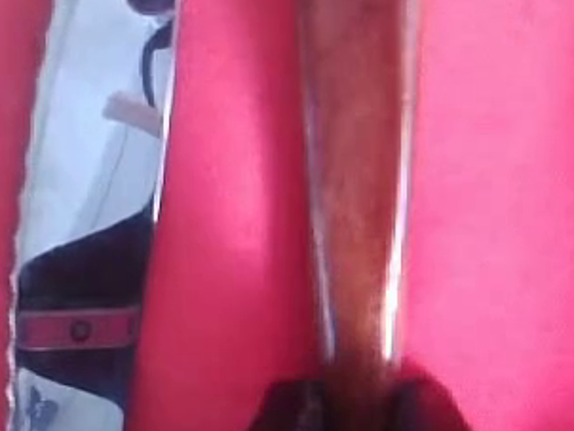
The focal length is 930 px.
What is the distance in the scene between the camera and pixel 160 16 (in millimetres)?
106

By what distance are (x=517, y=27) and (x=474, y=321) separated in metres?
0.04

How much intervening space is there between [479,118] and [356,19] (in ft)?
0.06

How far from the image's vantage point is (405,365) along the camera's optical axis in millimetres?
115

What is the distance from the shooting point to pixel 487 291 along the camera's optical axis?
0.366 ft

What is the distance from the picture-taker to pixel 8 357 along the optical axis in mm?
118

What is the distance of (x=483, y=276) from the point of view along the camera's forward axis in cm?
11.1

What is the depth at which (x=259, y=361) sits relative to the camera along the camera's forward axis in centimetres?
11.6

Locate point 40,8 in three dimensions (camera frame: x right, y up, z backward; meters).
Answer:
(-0.027, 0.023, -0.107)

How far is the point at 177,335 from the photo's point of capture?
11.6 cm

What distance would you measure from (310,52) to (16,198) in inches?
1.53

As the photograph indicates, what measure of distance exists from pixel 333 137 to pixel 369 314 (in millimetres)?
21

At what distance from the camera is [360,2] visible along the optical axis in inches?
3.95

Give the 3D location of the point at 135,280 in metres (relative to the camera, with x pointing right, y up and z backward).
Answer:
(-0.018, -0.008, -0.114)

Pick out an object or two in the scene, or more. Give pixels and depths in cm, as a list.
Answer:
- knife (90, 268): 11.4 cm
